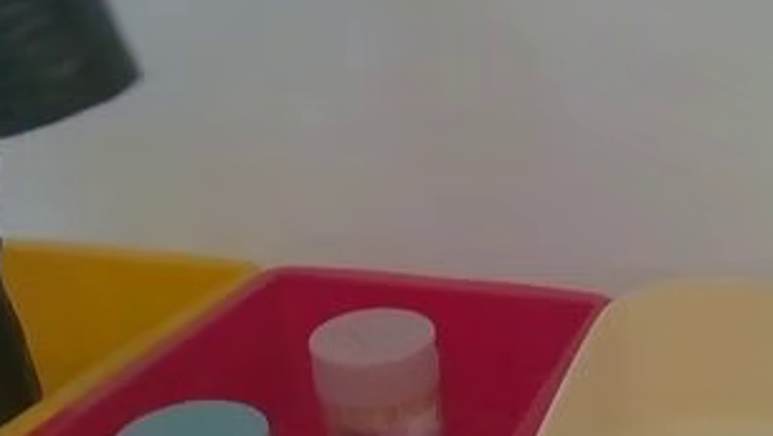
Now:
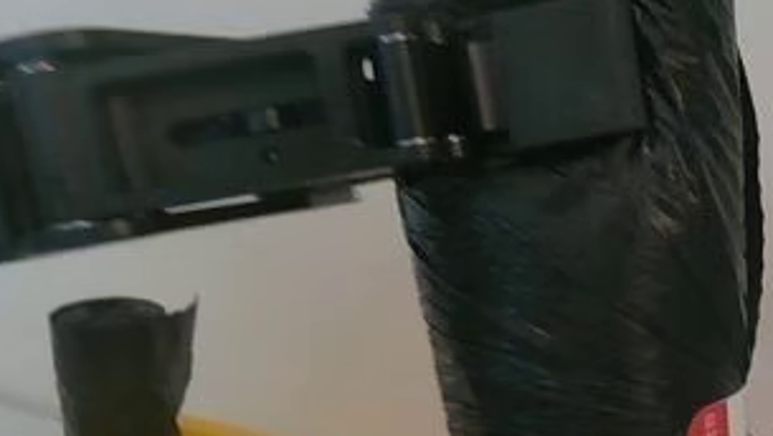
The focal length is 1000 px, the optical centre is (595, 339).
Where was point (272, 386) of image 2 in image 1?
[97, 200]
